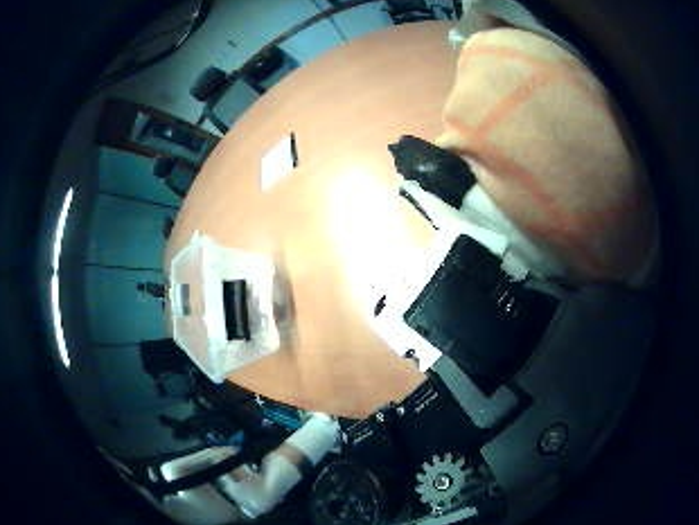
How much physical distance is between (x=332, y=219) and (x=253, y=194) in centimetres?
33.8

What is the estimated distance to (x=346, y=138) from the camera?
1.113 feet

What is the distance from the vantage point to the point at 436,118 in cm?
25.0

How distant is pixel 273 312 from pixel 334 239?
24.4 centimetres

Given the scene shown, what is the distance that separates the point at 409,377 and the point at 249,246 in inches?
20.62

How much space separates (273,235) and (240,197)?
284 millimetres

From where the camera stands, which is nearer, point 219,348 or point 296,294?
point 219,348

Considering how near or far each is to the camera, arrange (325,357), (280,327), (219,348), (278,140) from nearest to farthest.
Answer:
(219,348) → (325,357) → (280,327) → (278,140)

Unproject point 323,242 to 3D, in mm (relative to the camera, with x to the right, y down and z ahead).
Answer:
(-53, -42, 345)

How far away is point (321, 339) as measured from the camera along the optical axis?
33.4 cm

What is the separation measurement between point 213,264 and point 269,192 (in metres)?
0.281

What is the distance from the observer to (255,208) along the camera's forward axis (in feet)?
1.534

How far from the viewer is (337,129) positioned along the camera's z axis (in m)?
0.353

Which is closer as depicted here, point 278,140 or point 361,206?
point 361,206

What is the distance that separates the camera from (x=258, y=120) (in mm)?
567

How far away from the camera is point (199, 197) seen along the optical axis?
82.5cm

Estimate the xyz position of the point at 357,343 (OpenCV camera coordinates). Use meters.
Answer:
(0.015, 0.153, 0.300)

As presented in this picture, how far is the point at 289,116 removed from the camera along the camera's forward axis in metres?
0.453

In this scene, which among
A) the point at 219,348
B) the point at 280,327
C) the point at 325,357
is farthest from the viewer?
the point at 280,327

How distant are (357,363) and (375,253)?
213 millimetres

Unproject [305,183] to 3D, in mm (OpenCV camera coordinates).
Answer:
(-106, -191, 381)

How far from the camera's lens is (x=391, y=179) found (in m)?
0.289

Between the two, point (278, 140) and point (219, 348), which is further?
point (278, 140)
